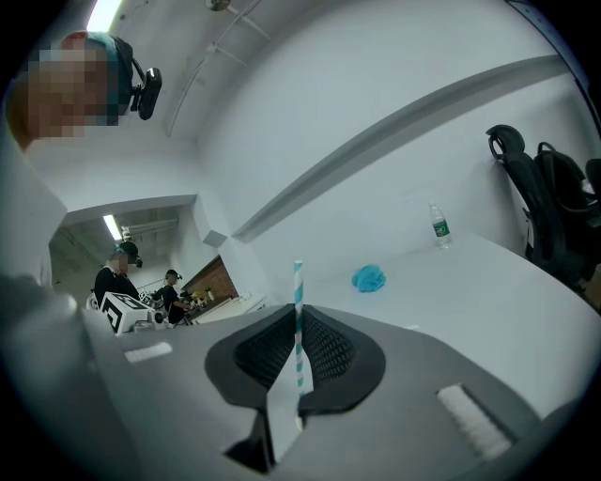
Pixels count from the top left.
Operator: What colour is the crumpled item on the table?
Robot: The crumpled item is bright blue.
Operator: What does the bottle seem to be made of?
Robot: Clear plastic
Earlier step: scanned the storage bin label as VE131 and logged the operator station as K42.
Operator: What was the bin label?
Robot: The bin label was VE131.
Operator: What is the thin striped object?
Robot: A drinking straw
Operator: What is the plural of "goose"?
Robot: Geese
Operator: The surface at (379, 224) is how far from the camera? Give it in centimeters. Reply in plain English.
Robot: It's about 86.1 cm away.
Operator: Compare the depth of the surface at (362, 171) and the straw near (298, 310); which is closer to the camera? Reply in plain English.
Robot: The straw near (298, 310) is closer.
